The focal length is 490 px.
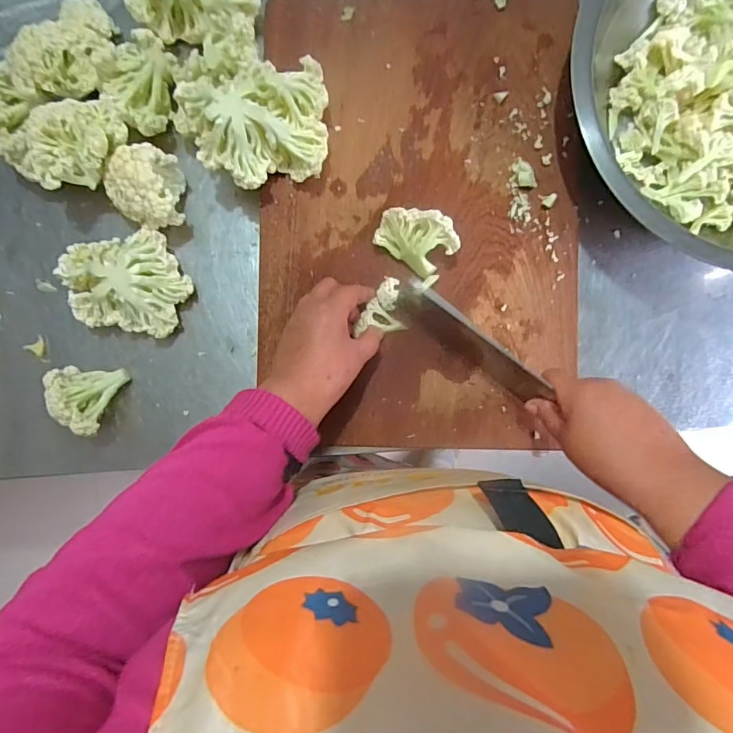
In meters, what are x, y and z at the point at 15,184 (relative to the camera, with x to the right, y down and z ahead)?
(-0.394, -0.204, 0.553)

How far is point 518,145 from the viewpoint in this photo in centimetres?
50.2

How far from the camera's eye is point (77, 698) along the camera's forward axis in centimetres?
22.3

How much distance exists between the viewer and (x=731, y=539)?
0.991ft

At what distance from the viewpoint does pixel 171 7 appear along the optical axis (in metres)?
0.518

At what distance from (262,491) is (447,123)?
1.329 feet

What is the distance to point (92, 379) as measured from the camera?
52.4cm

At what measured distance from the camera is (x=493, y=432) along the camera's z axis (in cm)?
50.0

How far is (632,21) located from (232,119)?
0.413m

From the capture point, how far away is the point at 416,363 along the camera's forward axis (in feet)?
1.661

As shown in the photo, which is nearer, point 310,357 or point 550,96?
point 310,357

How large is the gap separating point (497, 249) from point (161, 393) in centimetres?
39.2

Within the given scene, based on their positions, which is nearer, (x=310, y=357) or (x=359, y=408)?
(x=310, y=357)

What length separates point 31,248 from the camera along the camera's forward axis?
555mm

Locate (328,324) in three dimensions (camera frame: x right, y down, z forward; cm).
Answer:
(-3.2, -3.6, 42.3)

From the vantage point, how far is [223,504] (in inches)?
12.81

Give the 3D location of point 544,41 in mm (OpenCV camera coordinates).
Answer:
(181, -330, 501)

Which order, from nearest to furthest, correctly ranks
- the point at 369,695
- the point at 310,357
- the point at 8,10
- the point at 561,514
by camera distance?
the point at 369,695, the point at 561,514, the point at 310,357, the point at 8,10

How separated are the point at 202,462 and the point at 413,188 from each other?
344 millimetres

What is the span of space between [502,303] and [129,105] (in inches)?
16.95

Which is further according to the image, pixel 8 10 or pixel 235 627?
pixel 8 10

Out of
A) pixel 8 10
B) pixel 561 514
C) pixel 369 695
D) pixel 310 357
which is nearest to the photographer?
pixel 369 695

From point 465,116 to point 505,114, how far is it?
40 millimetres
